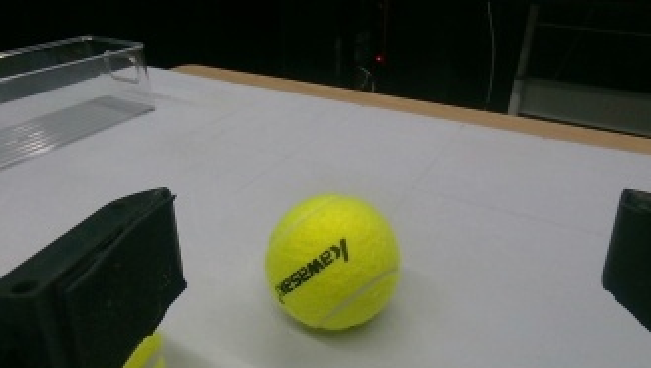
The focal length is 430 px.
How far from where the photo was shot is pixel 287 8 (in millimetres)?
1507

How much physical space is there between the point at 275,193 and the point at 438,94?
149.6 centimetres

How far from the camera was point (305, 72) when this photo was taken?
63.17 inches

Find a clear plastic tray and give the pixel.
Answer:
(22,92)

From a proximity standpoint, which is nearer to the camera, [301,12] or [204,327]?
[204,327]

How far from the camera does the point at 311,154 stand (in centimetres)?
39.5

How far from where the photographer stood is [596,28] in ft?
4.302

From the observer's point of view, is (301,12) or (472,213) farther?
(301,12)

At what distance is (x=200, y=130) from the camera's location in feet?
1.468

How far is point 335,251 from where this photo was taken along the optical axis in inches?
7.23

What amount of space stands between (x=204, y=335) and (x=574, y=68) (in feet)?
5.080

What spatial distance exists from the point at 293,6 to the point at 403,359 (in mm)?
1474

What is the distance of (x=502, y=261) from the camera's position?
0.259 metres

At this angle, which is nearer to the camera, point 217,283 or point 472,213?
point 217,283

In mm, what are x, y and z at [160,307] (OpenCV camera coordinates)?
(-30, 23, 81)

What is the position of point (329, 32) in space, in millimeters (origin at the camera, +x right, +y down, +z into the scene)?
(16, -527, 1516)

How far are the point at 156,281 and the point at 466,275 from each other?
0.678 ft

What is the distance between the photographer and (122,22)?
1.135 meters
